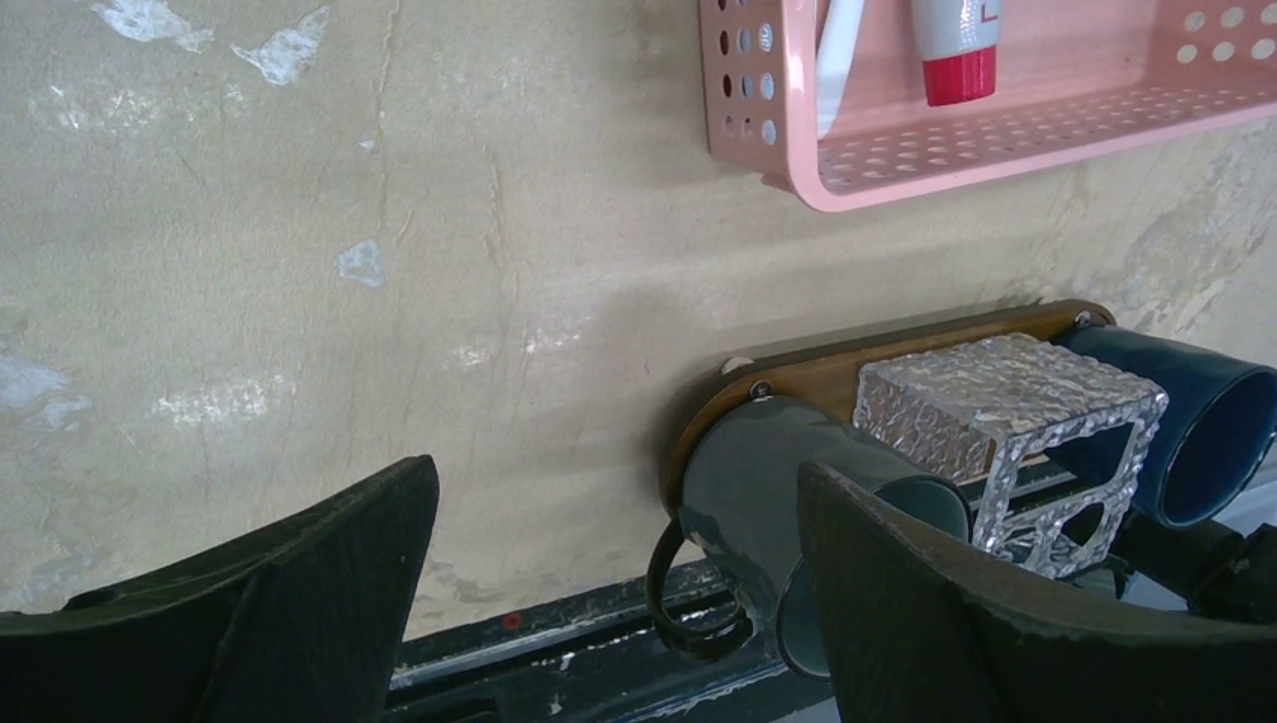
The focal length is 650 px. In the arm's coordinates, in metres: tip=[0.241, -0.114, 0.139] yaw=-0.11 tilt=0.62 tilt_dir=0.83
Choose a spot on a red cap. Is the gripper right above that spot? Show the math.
Red cap: at (960, 76)
Spot straight below the gripper: (500, 318)
Offset right in the picture: about 0.191 m
Offset up in the picture: about 0.096 m
Picture right, in the arm's axes = (cos(yaw), sin(yaw)) = (cos(-0.11), sin(-0.11)) = (0.994, -0.110)
Picture up, in the arm's axes = (-sin(yaw), cos(yaw)) = (0.110, 0.994)
Move = offset right * picture right + offset up * picture up = 0.191 * (0.994, -0.110) + 0.096 * (0.110, 0.994) = (0.200, 0.074) m
Target = tip + move = (0.241, -0.114) + (0.200, 0.074) = (0.441, -0.040) m
Length of the move = sqrt(0.200^2 + 0.074^2) = 0.213 m
Lined up (within 0.02 m)? 0.213 >= 0.02, so no
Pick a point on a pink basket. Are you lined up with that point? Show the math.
Pink basket: at (1128, 74)
Spot straight below the gripper: (500, 318)
Offset right in the picture: about 0.347 m
Offset up in the picture: about 0.104 m
Picture right, in the arm's axes = (cos(yaw), sin(yaw)) = (cos(-0.11), sin(-0.11)) = (0.994, -0.110)
Picture up, in the arm's axes = (-sin(yaw), cos(yaw)) = (0.110, 0.994)
Move = offset right * picture right + offset up * picture up = 0.347 * (0.994, -0.110) + 0.104 * (0.110, 0.994) = (0.356, 0.065) m
Target = tip + move = (0.241, -0.114) + (0.356, 0.065) = (0.597, -0.049) m
Length of the move = sqrt(0.356^2 + 0.065^2) = 0.362 m
Lined up (within 0.02 m)? 0.362 >= 0.02, so no
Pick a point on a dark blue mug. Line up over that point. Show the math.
Dark blue mug: at (1222, 422)
Spot straight below the gripper: (500, 318)
Offset right in the picture: about 0.362 m
Offset up in the picture: about -0.071 m
Picture right, in the arm's axes = (cos(yaw), sin(yaw)) = (cos(-0.11), sin(-0.11)) = (0.994, -0.110)
Picture up, in the arm's axes = (-sin(yaw), cos(yaw)) = (0.110, 0.994)
Move = offset right * picture right + offset up * picture up = 0.362 * (0.994, -0.110) + (-0.071) * (0.110, 0.994) = (0.352, -0.110) m
Target = tip + move = (0.241, -0.114) + (0.352, -0.110) = (0.593, -0.224) m
Length of the move = sqrt(0.352^2 + (-0.110)^2) = 0.369 m
Lined up to begin with (within 0.02 m)? 0.369 >= 0.02, so no
